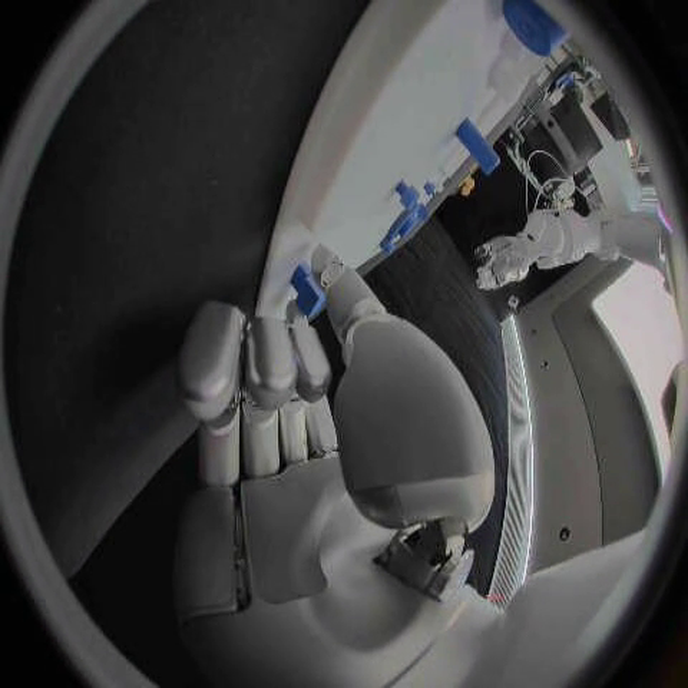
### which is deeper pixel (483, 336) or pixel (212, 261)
pixel (483, 336)

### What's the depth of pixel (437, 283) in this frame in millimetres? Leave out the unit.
1506

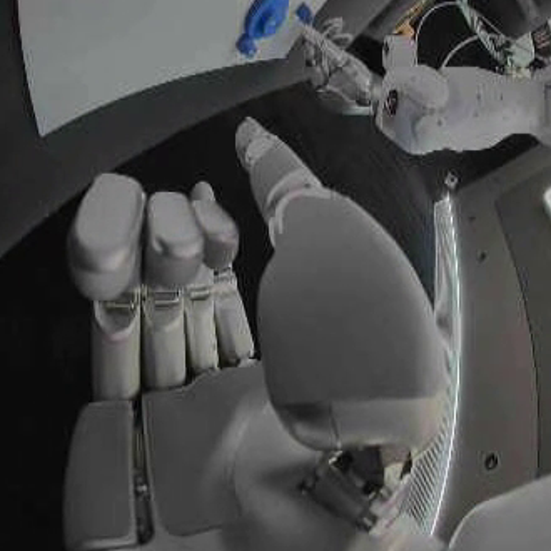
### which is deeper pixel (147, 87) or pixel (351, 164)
pixel (351, 164)

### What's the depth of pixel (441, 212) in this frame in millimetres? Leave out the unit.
2323

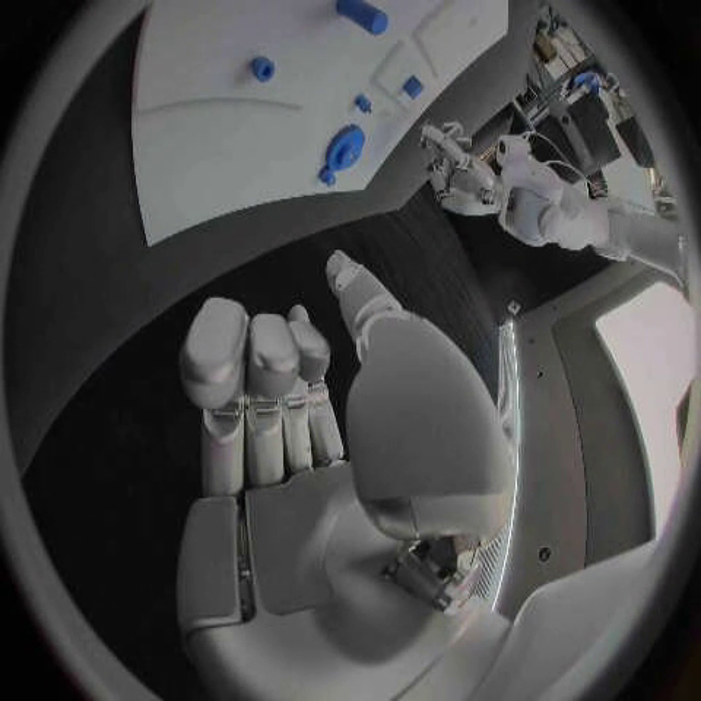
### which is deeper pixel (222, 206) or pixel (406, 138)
pixel (406, 138)

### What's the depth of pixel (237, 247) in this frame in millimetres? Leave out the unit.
252

